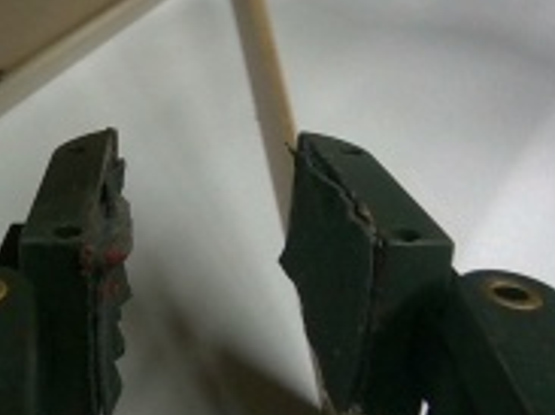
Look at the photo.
Operator: For this image, is the camera closer to the point at (168, 337) or not, when compared with the point at (356, 219)? Return JSON.
Robot: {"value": false}
Operator: I'd like the distance from the camera to the point at (480, 343). (in meters) Return JSON.
Robot: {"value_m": 0.071}
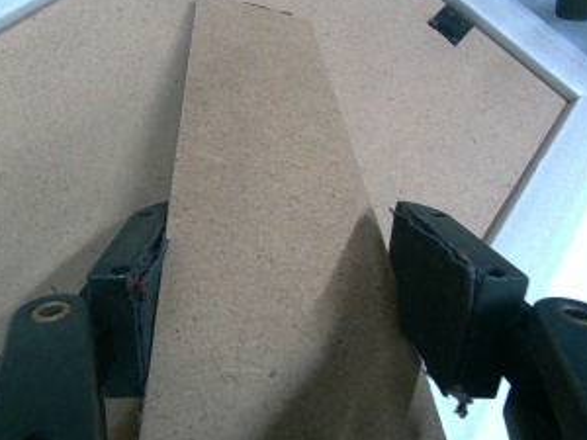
Operator: For this image, is the camera closer to the point at (482, 360) or not, when compared with the point at (306, 49)? Return JSON.
Robot: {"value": true}
Operator: I'd like the distance from the camera to the point at (32, 53). (in meters) Return JSON.
Robot: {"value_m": 0.122}
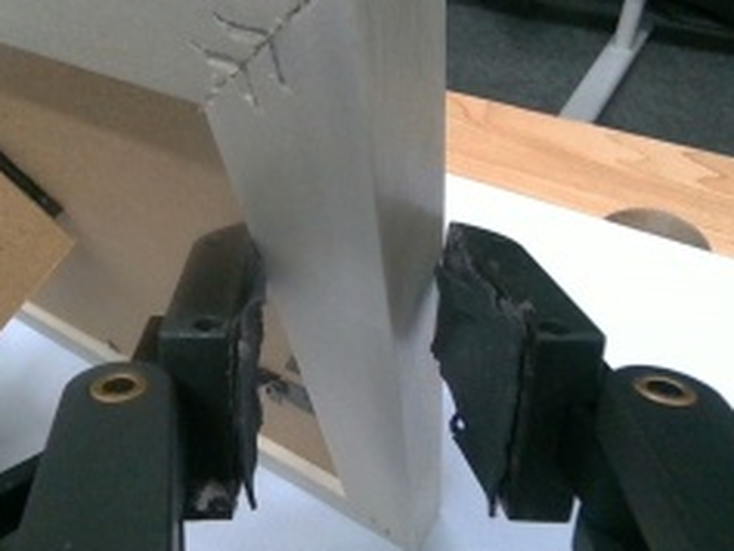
Operator: For this image, is the camera closer to the point at (528, 69) or not, when compared with the point at (670, 273)? Return JSON.
Robot: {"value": false}
Operator: I'd like the distance from the camera to the point at (546, 382). (in meters) Return JSON.
Robot: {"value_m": 0.076}
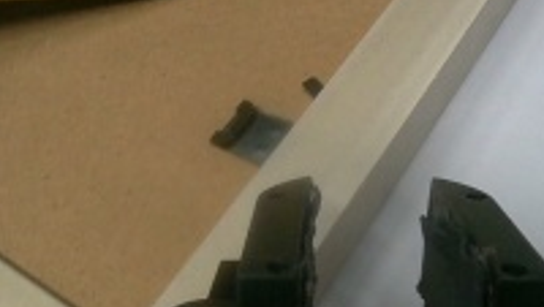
Operator: For this image, is the camera closer to the point at (267, 243) or not, when compared with the point at (197, 172)? Return JSON.
Robot: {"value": true}
Operator: I'd like the distance from the camera to the point at (104, 270). (in meters) Return JSON.
Robot: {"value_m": 0.113}
